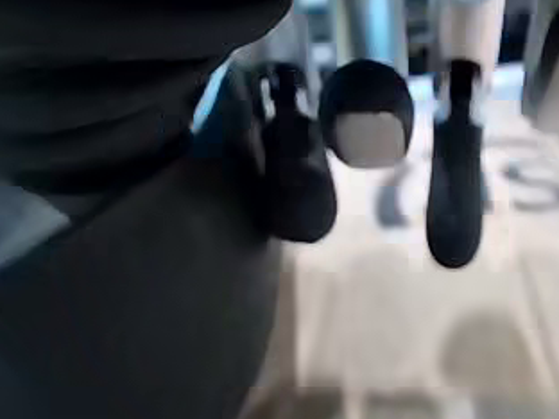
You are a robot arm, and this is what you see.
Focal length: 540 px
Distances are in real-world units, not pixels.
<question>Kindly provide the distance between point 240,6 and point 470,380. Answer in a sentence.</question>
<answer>The distance is about 103 millimetres.</answer>
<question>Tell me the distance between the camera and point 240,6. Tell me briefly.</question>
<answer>61 millimetres.</answer>
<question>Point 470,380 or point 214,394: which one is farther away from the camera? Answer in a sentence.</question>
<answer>It would be point 470,380.</answer>
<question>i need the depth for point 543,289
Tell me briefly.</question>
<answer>Estimated at 139 millimetres.</answer>
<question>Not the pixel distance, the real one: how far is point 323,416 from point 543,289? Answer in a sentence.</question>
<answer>It's about 66 millimetres.</answer>
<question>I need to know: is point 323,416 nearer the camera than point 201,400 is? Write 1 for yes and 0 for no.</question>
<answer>0</answer>
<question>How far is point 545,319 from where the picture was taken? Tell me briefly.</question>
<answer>132 millimetres, roughly.</answer>
